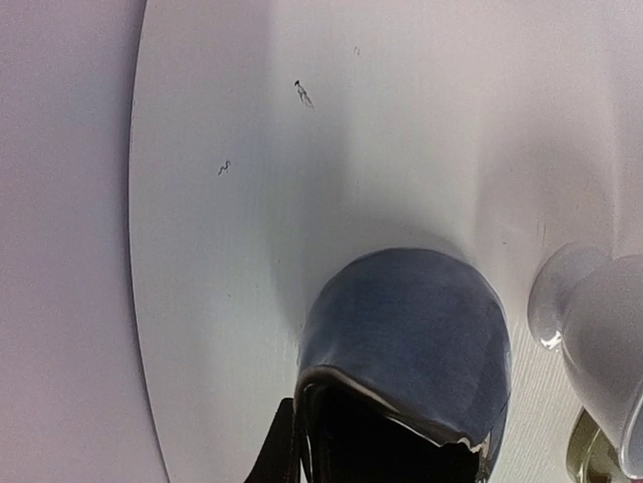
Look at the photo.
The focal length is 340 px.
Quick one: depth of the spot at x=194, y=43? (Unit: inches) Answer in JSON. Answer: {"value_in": 5.8}
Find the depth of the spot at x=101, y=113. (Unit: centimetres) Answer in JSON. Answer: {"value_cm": 14.2}
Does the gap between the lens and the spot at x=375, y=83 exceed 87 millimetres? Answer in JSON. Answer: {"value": true}
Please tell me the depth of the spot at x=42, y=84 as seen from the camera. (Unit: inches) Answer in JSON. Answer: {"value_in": 4.0}
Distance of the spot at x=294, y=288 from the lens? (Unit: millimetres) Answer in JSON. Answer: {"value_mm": 162}
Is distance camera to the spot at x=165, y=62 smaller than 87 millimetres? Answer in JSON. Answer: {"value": false}
